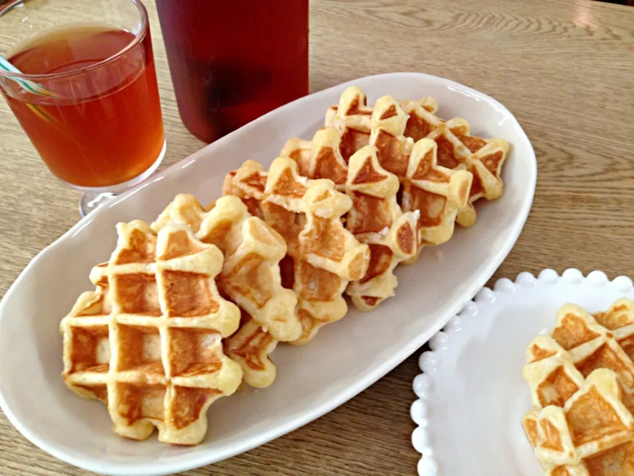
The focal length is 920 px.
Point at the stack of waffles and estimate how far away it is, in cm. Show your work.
Position in the image: (269, 260)
Edges: (70, 389), (467, 127)
Apparent size = sqrt((467 - 70)**2 + (389 - 127)**2) = 476 px
Real size ~ 22.5 cm
Depth = focal length * real size / apparent size = 920 * 22.5 / 476 = 43.5 cm
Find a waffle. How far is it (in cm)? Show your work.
Position in the image: (153, 336)
Edges: (147, 437), (161, 229)
Apparent size = sqrt((161 - 147)**2 + (437 - 229)**2) = 208 px
Real size ~ 9.5 cm
Depth = focal length * real size / apparent size = 920 * 9.5 / 208 = 42.0 cm
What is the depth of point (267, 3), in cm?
48.3
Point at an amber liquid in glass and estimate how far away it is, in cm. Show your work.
Position in the image: (92, 106)
Edges: (63, 29), (121, 182)
Apparent size = sqrt((121 - 63)**2 + (182 - 29)**2) = 164 px
Real size ~ 8.5 cm
Depth = focal length * real size / apparent size = 920 * 8.5 / 164 = 47.7 cm
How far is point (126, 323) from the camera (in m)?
0.418
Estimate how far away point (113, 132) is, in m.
0.477
